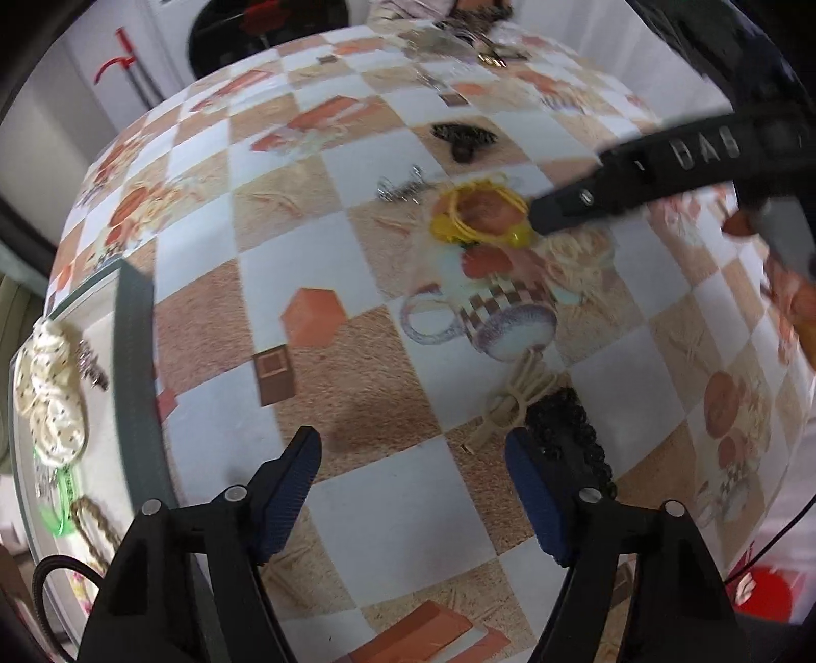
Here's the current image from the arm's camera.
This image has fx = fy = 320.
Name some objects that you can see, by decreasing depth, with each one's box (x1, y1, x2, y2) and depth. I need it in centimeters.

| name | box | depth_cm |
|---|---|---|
| silver hair clip | [377, 165, 433, 204] | 17.2 |
| black hair claw clip | [431, 123, 498, 163] | 17.1 |
| yellow hair tie | [430, 178, 532, 248] | 15.4 |
| black beaded bracelet | [525, 388, 618, 499] | 13.0 |

